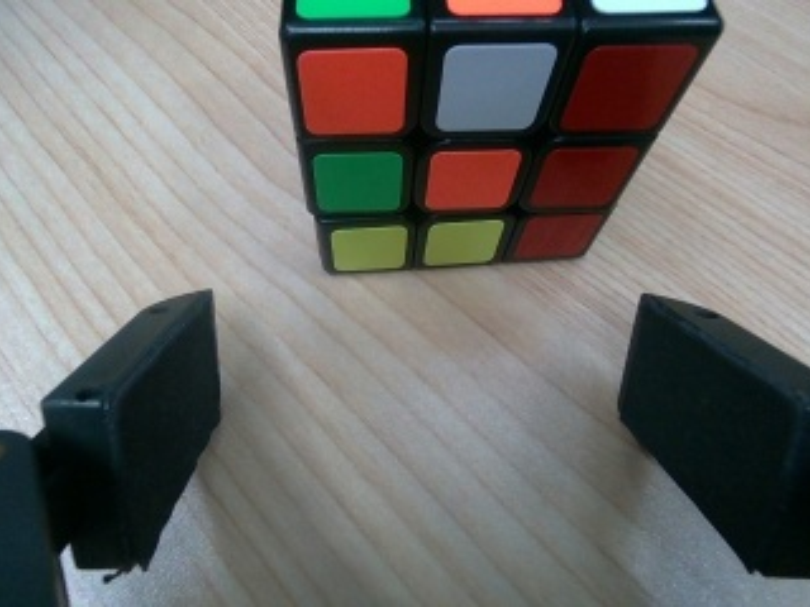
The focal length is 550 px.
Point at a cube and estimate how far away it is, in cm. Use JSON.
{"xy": [489, 125], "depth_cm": 7.5}
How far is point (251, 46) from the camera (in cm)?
15.1
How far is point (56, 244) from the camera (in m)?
0.120
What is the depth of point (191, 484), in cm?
9.6
